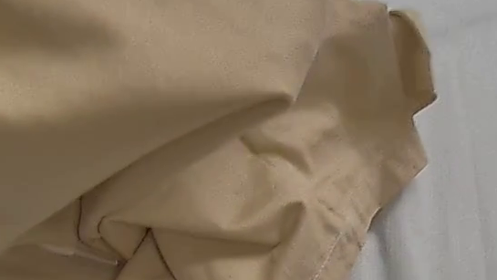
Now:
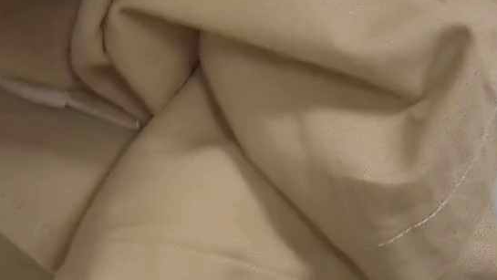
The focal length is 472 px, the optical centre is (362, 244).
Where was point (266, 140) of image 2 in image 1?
[189, 277]
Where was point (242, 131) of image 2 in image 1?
[175, 271]
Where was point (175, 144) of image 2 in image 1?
out of view
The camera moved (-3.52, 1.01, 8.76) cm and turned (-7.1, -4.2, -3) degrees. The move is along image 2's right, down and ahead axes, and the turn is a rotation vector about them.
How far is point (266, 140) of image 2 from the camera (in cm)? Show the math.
In image 1: (189, 277)
Lens distortion: too large to triangulate
Depth by eye: about 10.3 cm
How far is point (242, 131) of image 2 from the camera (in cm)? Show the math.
In image 1: (175, 271)
Lens distortion: too large to triangulate
Depth by eye: about 10.3 cm
